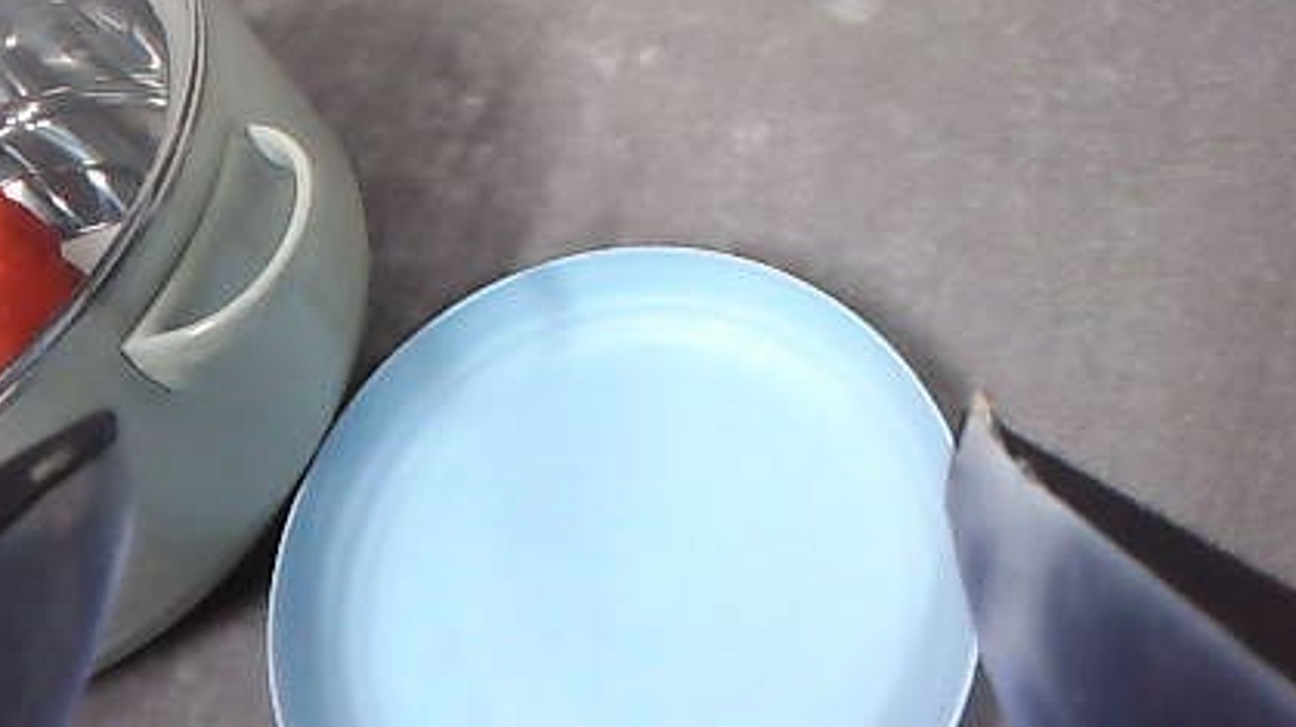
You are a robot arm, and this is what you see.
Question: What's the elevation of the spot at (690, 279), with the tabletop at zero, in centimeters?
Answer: About 2.0 cm.

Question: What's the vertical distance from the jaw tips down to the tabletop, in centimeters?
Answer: About 26.7 cm.

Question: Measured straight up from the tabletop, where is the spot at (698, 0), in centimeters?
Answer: About 0.0 cm.

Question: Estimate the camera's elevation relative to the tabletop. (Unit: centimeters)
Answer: About 38.4 cm.

